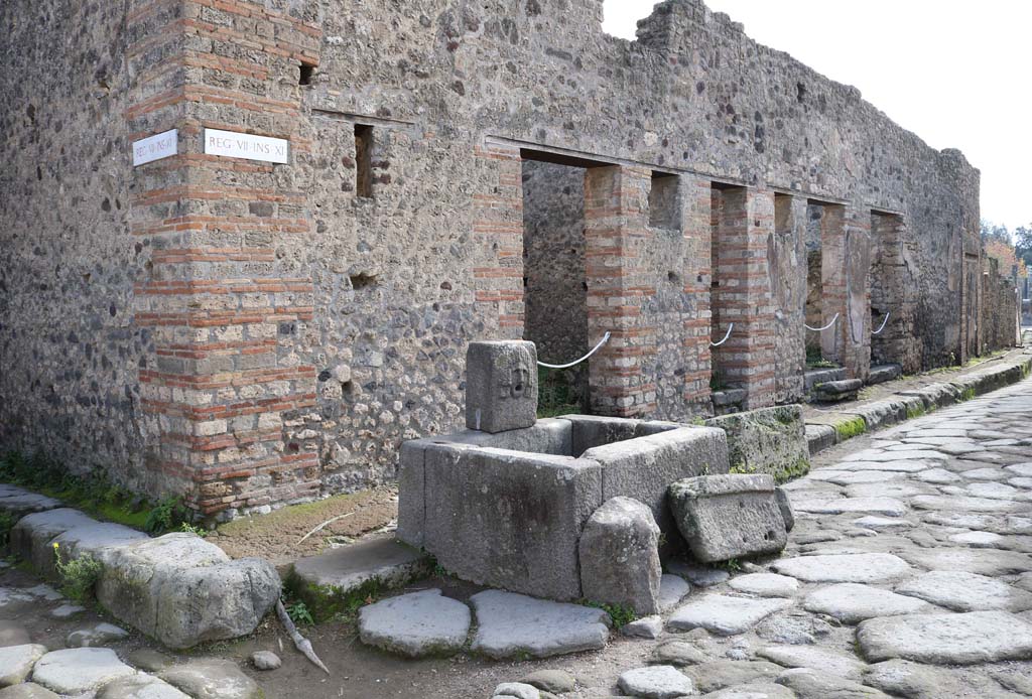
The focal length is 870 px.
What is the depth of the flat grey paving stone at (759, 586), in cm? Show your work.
Edges: (727, 583), (799, 585)
Physical size ≈ 35.5 cm
Apparent size = √((799 - 727)² + (585 - 583)²) = 72 px
Distance = focal length · physical size / apparent size = 870 · 35.5 / 72 = 429.0 cm
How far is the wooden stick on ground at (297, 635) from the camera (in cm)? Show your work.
Edges: (276, 602), (327, 674)
Physical size ≈ 38.6 cm
Apparent size = √((327 - 276)² + (674 - 602)²) = 88 px
Distance = focal length · physical size / apparent size = 870 · 38.6 / 88 = 381.6 cm
